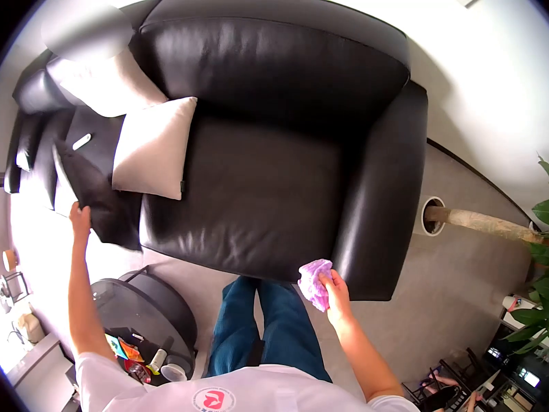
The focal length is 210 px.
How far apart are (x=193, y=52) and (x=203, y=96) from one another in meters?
0.222

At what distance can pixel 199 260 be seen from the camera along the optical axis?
846 millimetres

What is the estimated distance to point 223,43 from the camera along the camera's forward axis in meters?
0.483

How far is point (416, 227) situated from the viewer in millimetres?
1070

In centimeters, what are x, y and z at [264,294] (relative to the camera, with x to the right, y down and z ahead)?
(-5.7, 47.2, 106.0)

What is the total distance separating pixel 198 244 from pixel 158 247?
9.18 inches

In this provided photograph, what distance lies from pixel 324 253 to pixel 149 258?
3.929ft

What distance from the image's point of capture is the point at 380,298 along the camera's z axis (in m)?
0.760

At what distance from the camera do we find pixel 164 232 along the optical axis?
856mm

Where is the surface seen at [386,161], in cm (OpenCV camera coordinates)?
(38.8, -15.9, 65.1)

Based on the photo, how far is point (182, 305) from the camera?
1278 mm

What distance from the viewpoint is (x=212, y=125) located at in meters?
0.811

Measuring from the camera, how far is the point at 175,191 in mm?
743

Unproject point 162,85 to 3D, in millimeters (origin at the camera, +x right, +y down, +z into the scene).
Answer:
(-472, -502, 678)

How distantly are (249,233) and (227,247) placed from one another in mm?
108

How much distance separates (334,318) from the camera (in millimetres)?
401

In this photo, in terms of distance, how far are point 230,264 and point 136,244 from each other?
446mm
